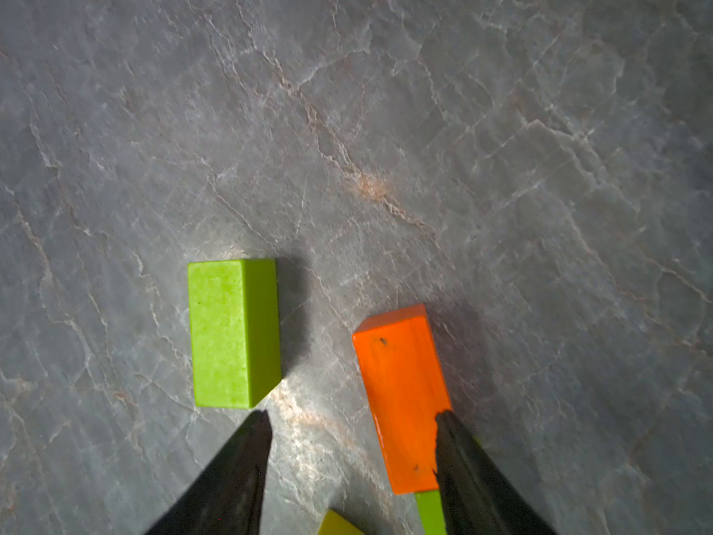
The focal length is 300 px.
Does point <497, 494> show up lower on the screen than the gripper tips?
yes

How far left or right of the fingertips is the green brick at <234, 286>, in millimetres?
left by 49 millimetres

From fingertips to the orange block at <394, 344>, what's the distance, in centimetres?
3.4 centimetres

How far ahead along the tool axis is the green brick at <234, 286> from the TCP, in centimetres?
4.7 centimetres

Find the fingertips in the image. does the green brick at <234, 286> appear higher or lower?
higher

